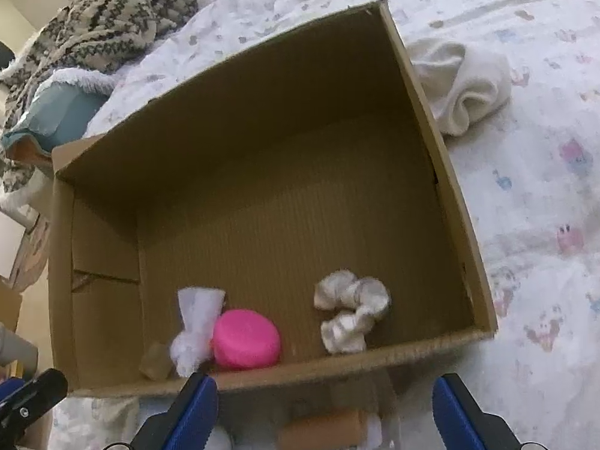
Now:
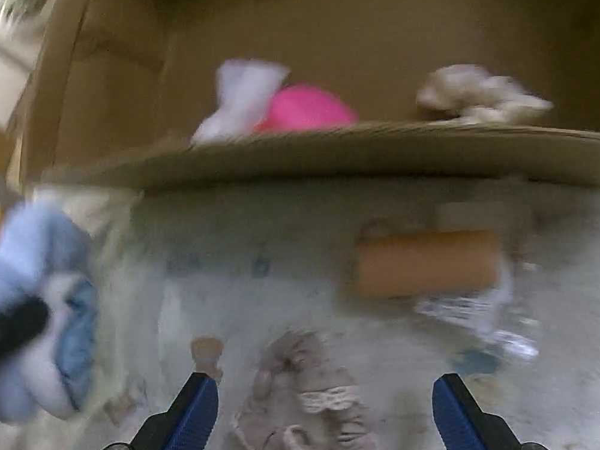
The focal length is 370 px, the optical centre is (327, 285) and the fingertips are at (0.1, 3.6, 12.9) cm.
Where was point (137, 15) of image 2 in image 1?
[111, 244]
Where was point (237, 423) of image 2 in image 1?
out of view
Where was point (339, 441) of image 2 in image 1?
out of view
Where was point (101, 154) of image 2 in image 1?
[112, 382]
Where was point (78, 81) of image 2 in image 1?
[81, 312]
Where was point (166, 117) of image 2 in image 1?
[149, 330]
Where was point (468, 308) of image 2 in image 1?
out of view
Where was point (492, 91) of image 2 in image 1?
[354, 295]
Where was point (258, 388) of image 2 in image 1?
out of view
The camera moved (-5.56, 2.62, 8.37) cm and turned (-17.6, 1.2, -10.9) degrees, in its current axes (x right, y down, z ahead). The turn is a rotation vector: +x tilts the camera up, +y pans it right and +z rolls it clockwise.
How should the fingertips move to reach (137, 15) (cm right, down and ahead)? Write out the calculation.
Same point in image 1: (111, 244)
Lens distortion: too large to triangulate
Depth by eye ≈ 17.7 cm
Right of the camera ≈ -13.0 cm
Down from the camera ≈ -18.4 cm
From the fingertips = (right, down, depth) − fingertips = (-13.0, -18.4, 17.7) − (0.1, 3.6, 12.9) = (-13.1, -22.0, 4.8) cm
Between the fingers? no
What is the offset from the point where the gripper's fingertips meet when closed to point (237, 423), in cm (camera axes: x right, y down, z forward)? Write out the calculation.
Same point in image 1: out of view, so can't triangulate
Depth by eye ≈ 14.9 cm
Right of the camera ≈ -3.9 cm
Down from the camera ≈ 6.0 cm
From the fingertips = (right, down, depth) − fingertips = (-3.9, 6.0, 14.9) − (0.1, 3.6, 12.9) = (-4.0, 2.4, 2.0) cm
Between the fingers? no
